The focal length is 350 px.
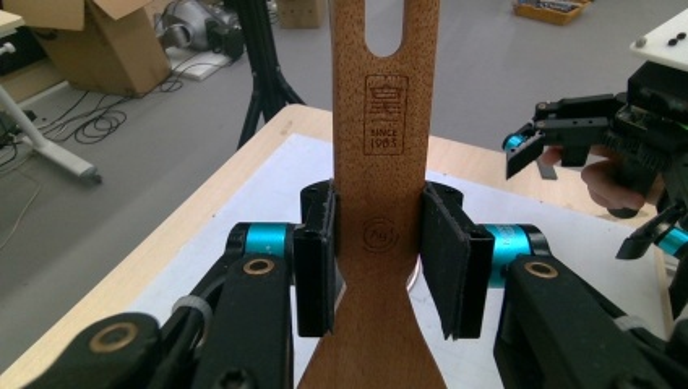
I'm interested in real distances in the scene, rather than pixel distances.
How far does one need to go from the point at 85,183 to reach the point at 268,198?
1.382 m

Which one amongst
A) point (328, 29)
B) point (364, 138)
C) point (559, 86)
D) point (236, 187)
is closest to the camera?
point (364, 138)

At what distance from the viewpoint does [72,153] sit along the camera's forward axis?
1.479 meters

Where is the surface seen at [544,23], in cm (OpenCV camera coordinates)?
(131.5, -112.4, 229.4)

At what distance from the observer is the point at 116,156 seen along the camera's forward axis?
1.570 m

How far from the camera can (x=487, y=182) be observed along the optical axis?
0.496 metres

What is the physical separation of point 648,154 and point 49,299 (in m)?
1.467

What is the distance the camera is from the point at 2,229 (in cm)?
130.9

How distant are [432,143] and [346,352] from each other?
0.505m

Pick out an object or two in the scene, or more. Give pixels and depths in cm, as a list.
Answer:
- wooden spatula [382,146]: 9.0 cm

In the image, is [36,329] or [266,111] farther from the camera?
[266,111]

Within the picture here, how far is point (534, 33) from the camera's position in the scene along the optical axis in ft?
7.222

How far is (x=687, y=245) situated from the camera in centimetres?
20.1

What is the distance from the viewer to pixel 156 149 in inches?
62.71

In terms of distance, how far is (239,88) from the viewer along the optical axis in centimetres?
193.2

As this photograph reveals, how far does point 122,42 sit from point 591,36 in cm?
265.7

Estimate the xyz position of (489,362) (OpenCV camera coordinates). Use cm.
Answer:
(13.4, 15.5, 32.2)

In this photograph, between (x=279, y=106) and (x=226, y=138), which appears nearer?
(x=279, y=106)
